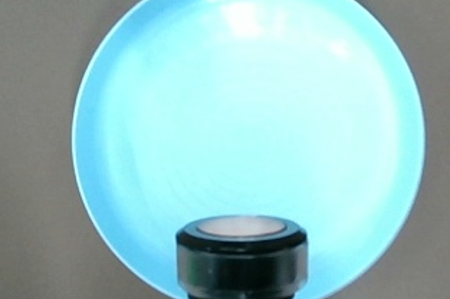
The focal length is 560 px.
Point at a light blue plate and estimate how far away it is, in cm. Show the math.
Location: (248, 92)
Edges: (73, 128), (424, 141)
Size in the image = √((424 − 73)² + (141 − 128)²) = 351 px
Physical size ≈ 18.5 cm
Depth = focal length × physical size ÷ size in the image = 560 × 18.5 ÷ 351 = 29.5 cm
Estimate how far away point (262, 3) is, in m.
0.29
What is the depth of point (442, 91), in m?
0.32
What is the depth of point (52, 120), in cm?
30.1
